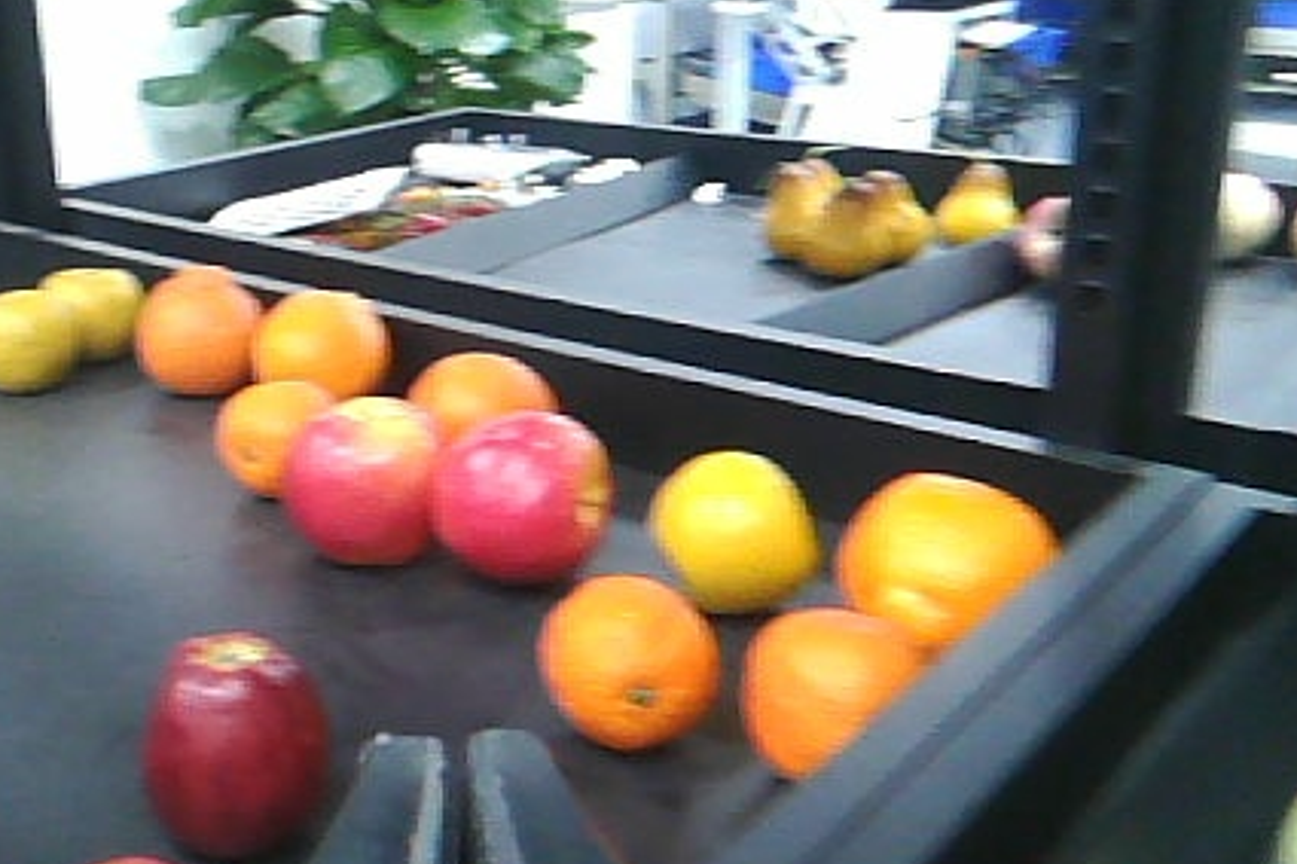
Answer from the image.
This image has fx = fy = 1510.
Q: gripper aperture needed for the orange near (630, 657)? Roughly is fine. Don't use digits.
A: seven centimetres
